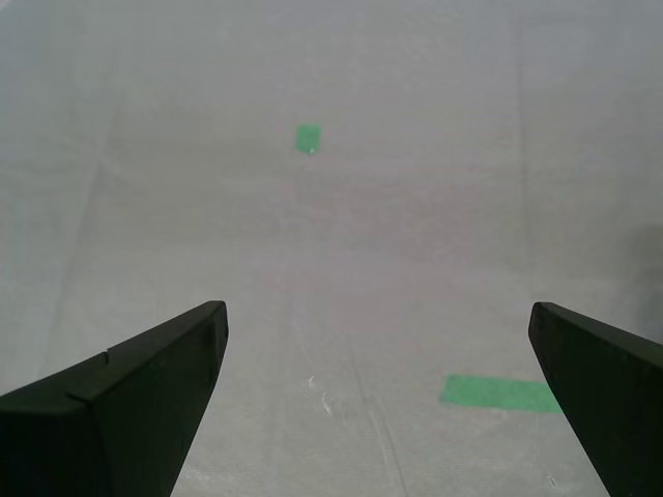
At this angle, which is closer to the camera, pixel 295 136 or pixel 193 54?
pixel 295 136

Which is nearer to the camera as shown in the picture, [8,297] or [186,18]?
[8,297]

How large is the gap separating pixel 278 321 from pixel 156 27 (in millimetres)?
304

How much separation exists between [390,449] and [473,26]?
35.8cm

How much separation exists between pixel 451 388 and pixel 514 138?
203 mm

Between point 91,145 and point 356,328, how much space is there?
0.882 feet

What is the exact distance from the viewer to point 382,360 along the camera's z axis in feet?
0.907

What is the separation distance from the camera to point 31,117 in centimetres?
34.9

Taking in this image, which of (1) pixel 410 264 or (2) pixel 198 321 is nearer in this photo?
(2) pixel 198 321

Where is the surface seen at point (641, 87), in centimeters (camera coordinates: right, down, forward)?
(25.2, -13.9, 33.6)

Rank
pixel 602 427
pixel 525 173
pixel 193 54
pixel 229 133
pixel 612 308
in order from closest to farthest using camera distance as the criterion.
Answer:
pixel 602 427
pixel 612 308
pixel 525 173
pixel 229 133
pixel 193 54

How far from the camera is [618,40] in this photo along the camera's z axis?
13.85 inches

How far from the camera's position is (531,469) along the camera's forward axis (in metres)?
0.253

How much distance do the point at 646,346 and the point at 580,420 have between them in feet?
0.072

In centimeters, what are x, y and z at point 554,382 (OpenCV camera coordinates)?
(5.1, 3.1, 9.5)

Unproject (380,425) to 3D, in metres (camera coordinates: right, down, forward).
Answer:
(0.026, 0.113, 0.264)

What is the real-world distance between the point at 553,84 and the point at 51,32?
461 mm

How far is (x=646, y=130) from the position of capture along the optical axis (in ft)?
1.062

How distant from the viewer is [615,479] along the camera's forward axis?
0.078 metres

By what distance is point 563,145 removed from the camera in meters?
0.322

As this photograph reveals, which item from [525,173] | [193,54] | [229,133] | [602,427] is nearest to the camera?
[602,427]

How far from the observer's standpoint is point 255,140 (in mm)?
333

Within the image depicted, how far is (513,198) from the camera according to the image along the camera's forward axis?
12.18 inches
